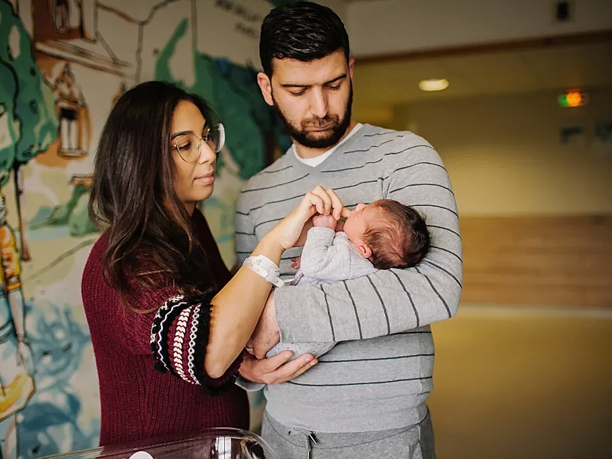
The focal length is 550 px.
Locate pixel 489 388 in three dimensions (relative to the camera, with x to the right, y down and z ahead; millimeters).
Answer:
(1360, 1178, 4093)

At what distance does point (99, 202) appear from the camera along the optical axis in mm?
1364

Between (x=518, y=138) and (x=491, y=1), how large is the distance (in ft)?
9.44

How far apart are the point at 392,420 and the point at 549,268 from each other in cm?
541

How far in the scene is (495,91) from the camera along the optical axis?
5.86 meters

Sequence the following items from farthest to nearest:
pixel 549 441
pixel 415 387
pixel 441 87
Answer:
1. pixel 441 87
2. pixel 549 441
3. pixel 415 387

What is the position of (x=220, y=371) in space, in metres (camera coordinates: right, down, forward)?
(-0.17, 0.28, 1.12)

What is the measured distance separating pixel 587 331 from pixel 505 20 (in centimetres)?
333

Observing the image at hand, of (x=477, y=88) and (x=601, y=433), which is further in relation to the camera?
(x=477, y=88)

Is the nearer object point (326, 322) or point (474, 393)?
point (326, 322)

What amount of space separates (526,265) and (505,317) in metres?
0.63

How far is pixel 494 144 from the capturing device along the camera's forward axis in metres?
6.18

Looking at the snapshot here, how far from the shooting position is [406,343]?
4.32 feet

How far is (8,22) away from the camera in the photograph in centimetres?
163

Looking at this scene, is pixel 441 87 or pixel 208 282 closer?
pixel 208 282

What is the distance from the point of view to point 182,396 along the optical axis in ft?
4.37

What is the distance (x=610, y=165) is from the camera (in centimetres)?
574

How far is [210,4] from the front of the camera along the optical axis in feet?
8.95

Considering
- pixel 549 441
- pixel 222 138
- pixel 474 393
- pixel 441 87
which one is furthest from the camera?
pixel 441 87

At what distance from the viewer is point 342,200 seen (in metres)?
1.45

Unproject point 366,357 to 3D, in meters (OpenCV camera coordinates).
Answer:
(0.14, 0.30, 1.30)

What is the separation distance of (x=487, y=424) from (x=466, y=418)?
134 mm

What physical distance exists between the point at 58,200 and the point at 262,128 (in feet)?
5.08
